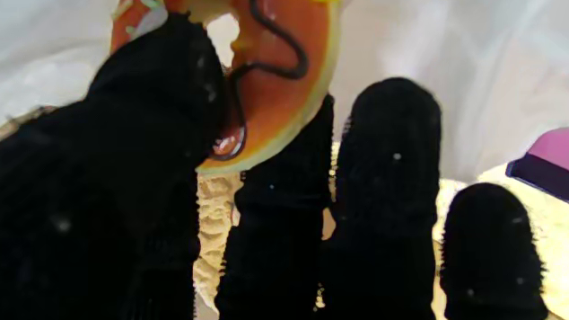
Input: What's the camera's distance to the spot at [402, 133]? Use cm.
Output: 10.0
Input: At what distance from the camera does the spot at [271, 250] appear? Use cm.
Output: 12.1
Input: What's the camera's distance to the spot at [377, 171]? Use cm.
Output: 10.2
Input: Work out how far the spot at [471, 251] is from the camera's viewpoint. Use cm.
Output: 11.7
Input: The spot at [481, 234] is less than 20 cm from camera, true? (yes/no)
Output: yes
